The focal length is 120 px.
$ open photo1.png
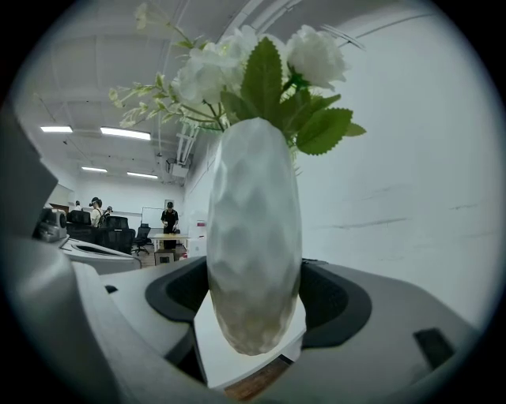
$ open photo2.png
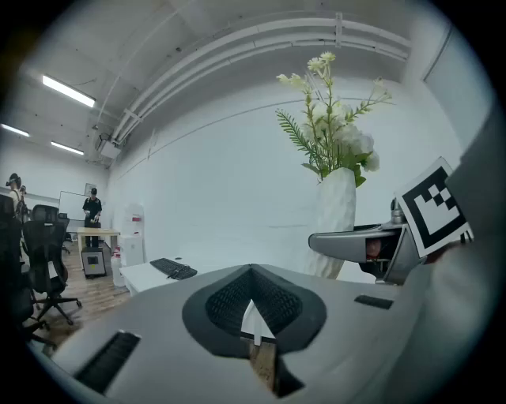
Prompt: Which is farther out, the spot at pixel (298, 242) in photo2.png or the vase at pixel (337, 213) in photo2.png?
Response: Depth comparison of the spot at pixel (298, 242) in photo2.png and the vase at pixel (337, 213) in photo2.png: the farther is the spot at pixel (298, 242) in photo2.png.

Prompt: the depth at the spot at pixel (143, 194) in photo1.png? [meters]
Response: Measured from the camera, the spot at pixel (143, 194) in photo1.png is 4.83m away.

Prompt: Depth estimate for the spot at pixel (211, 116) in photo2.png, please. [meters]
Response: The distance from the camera to the spot at pixel (211, 116) in photo2.png is 1.24m.

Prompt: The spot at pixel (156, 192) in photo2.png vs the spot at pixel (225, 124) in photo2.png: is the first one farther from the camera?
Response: Yep.

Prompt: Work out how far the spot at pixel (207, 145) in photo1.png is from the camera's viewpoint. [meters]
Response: From the lens, the spot at pixel (207, 145) in photo1.png is about 2.61m away.

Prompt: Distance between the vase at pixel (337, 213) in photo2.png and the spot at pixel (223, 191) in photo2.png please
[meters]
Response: The straight-line distance between the vase at pixel (337, 213) in photo2.png and the spot at pixel (223, 191) in photo2.png is 0.98m.

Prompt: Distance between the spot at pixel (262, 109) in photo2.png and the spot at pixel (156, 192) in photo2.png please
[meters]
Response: distance from the spot at pixel (262, 109) in photo2.png to the spot at pixel (156, 192) in photo2.png is roughly 1.75m

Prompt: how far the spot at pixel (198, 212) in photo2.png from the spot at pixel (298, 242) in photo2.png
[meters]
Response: Straight-line distance, the spot at pixel (198, 212) in photo2.png to the spot at pixel (298, 242) in photo2.png: 0.94m.

